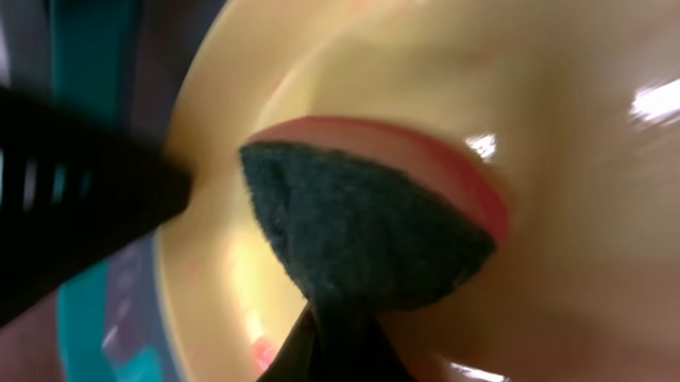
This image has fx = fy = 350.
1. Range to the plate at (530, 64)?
6.6 centimetres
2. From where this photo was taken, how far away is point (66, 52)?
11.8 centimetres
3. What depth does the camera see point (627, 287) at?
6.7 centimetres
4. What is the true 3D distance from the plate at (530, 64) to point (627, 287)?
4.8 centimetres
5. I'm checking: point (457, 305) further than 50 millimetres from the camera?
yes
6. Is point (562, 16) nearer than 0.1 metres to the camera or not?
yes
